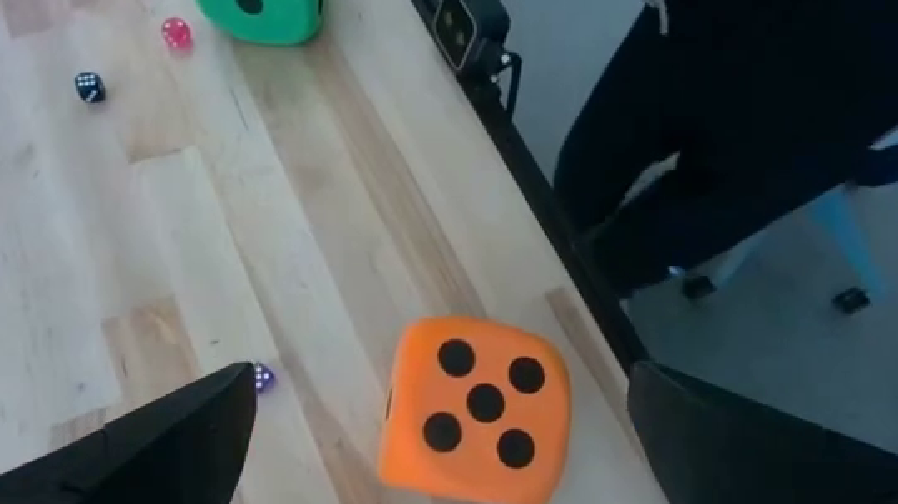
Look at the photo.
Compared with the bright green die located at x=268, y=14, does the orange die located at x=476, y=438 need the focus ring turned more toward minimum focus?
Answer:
yes
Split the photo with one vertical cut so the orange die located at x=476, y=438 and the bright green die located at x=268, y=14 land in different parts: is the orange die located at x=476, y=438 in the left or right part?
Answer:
right
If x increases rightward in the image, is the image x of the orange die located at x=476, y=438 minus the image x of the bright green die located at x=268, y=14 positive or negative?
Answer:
positive
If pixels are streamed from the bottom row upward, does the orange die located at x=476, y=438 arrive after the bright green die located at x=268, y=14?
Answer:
no
